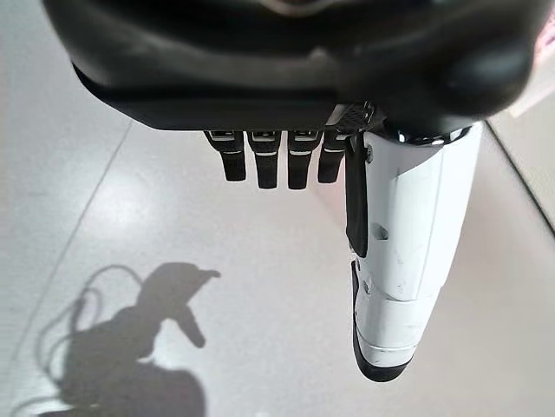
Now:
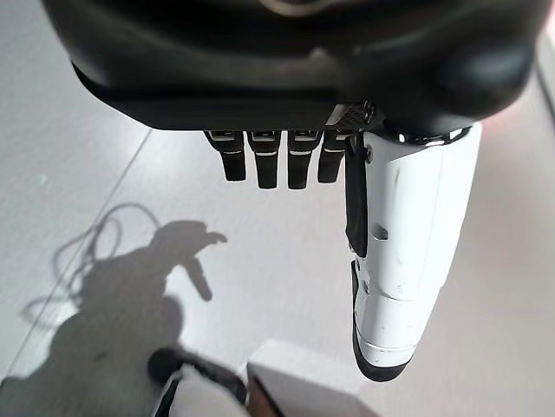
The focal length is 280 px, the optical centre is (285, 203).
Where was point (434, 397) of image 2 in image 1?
out of view
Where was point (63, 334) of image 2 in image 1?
out of view
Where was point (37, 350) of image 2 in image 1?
out of view
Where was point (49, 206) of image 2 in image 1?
out of view
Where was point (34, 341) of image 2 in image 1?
out of view
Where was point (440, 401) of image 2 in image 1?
out of view
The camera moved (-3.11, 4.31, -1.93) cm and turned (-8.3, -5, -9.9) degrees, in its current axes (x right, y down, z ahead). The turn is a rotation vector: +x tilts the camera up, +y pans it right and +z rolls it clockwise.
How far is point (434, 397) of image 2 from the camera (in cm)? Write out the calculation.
Match in image 1: out of view, so can't triangulate
Depth ≈ 62.2 cm
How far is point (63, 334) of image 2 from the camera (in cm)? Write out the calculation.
Match in image 1: out of view, so can't triangulate
Depth ≈ 45.4 cm
